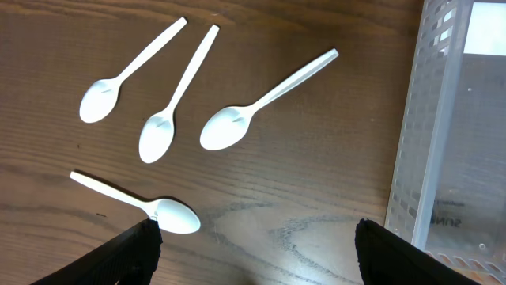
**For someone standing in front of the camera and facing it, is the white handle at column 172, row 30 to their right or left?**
Right.

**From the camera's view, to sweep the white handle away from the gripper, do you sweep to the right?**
No.

